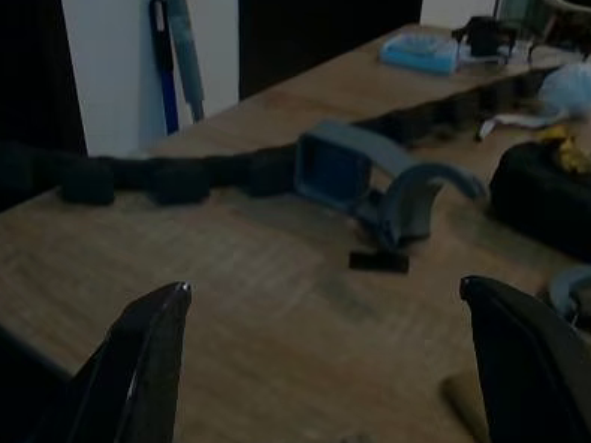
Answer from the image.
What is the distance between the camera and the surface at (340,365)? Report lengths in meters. about 0.28 meters
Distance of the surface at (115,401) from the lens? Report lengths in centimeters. about 7 centimeters
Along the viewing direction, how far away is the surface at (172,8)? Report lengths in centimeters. about 83 centimeters
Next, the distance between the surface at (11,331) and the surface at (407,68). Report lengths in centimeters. about 50 centimeters
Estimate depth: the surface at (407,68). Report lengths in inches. about 26 inches
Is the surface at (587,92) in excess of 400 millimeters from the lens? yes
